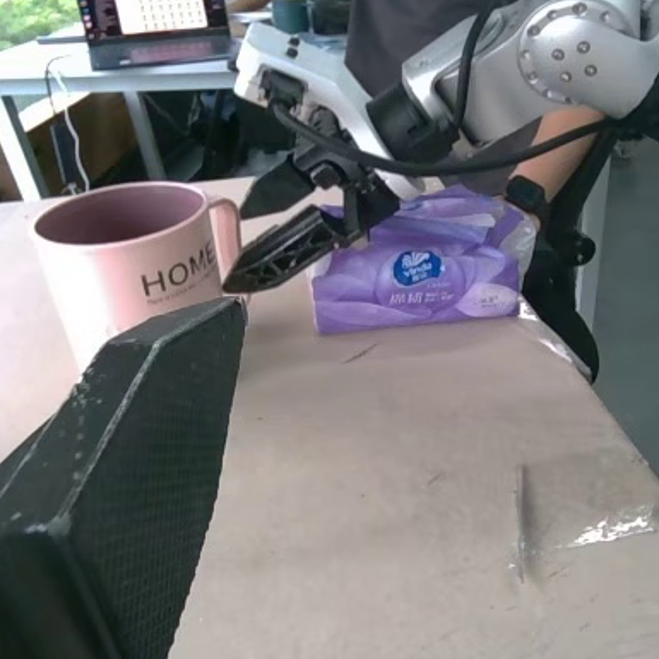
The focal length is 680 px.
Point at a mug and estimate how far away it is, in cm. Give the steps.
Pixel: (134, 254)
Edges: (52, 292), (238, 223)
Size in pixels = √((238 - 52)² + (292 - 223)²) = 198 px
True size ≈ 9.3 cm
Depth = focal length × true size / size in pixels = 680 × 9.3 / 198 = 31.9 cm
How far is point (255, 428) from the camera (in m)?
0.32
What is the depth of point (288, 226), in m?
0.36
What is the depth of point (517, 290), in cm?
39.9
